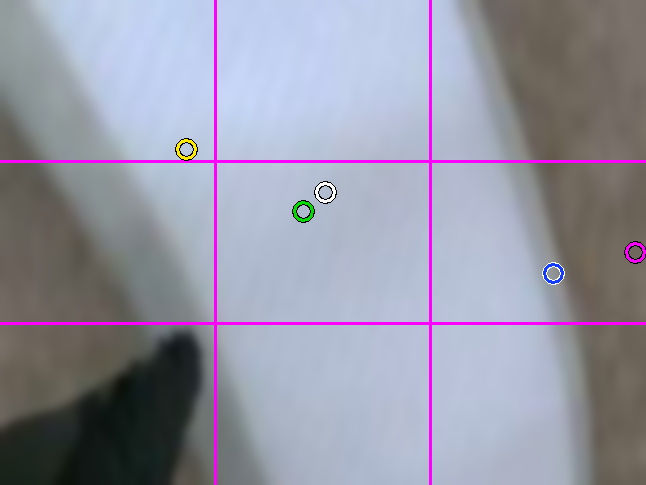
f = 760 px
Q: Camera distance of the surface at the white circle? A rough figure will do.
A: ~155 mm
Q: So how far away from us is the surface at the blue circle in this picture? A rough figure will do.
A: ~173 mm
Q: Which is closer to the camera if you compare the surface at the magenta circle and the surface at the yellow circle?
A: The surface at the yellow circle
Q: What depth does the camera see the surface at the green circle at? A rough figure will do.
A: ~153 mm
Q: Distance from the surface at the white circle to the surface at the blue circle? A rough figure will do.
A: ~58 mm
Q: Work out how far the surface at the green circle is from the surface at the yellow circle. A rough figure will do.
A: ~23 mm
